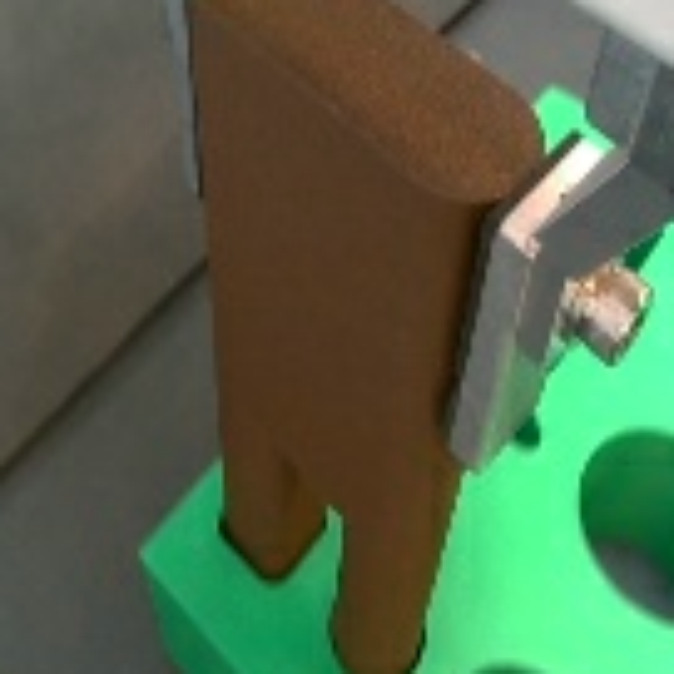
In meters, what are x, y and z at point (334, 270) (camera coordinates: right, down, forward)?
(-0.001, -0.009, 0.140)

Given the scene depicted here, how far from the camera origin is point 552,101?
0.335 m

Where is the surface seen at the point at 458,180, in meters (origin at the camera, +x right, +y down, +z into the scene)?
(0.017, -0.017, 0.116)

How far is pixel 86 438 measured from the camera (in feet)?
0.995

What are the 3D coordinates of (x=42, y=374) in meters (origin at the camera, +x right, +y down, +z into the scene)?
(-0.116, 0.011, 0.300)

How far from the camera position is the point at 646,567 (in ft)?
0.908

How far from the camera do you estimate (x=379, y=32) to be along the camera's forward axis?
135 millimetres

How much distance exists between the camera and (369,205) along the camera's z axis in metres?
0.126

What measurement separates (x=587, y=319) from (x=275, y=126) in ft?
0.193

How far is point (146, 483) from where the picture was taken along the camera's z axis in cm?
29.4

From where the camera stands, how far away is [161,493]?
29.2 centimetres

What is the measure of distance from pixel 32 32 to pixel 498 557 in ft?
0.755

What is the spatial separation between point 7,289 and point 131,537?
0.284 ft

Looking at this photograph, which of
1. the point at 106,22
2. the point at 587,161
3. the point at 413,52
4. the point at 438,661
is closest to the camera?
the point at 587,161

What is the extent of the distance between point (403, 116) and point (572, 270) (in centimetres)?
3.3

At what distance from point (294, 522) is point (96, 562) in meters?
0.101

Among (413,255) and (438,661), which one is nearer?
(413,255)

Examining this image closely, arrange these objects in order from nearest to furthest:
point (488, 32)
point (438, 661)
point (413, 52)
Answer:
point (413, 52) → point (438, 661) → point (488, 32)

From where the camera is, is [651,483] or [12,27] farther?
[12,27]

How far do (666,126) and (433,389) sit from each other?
55 millimetres

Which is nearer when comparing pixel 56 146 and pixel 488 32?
pixel 56 146

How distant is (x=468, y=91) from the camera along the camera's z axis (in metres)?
0.127

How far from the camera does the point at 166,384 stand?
0.319 m
